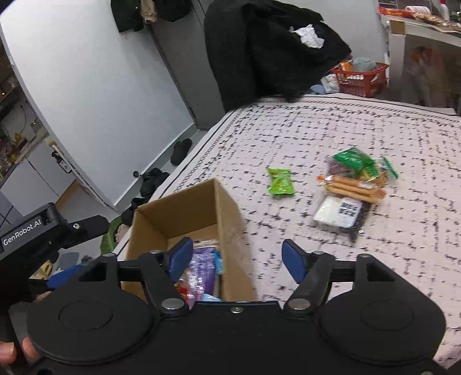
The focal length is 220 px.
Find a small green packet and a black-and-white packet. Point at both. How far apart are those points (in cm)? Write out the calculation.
Small green packet: at (279, 182), depth ~ 35.3 cm
Black-and-white packet: at (341, 213), depth ~ 26.1 cm
Offset across the image ~ 8.1 cm
Depth offset = 35.3 - 26.1 = 9.2 cm
Distance = sqrt(offset across the image**2 + depth offset**2) = sqrt(8.1**2 + 9.2**2) = 12.3 cm
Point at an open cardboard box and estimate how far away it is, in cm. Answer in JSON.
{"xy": [184, 213], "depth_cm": 33.9}
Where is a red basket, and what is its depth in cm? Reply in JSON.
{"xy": [360, 78], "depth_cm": 44.3}
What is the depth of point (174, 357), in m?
0.04
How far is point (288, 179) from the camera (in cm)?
35.8
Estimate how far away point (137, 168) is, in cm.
132.6
